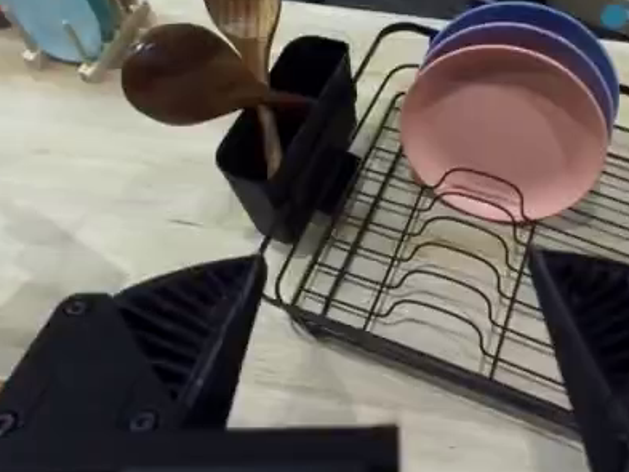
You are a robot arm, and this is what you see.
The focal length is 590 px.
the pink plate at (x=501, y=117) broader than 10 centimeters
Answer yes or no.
Yes.
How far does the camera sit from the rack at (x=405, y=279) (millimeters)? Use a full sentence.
Seen from the camera, the rack at (x=405, y=279) lies at a depth of 523 millimeters.
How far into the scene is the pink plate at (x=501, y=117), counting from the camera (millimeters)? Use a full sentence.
Measured from the camera, the pink plate at (x=501, y=117) is 497 millimeters away.
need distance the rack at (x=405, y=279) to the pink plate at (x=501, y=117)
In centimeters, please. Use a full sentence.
distance from the rack at (x=405, y=279) to the pink plate at (x=501, y=117) is roughly 16.4 centimeters
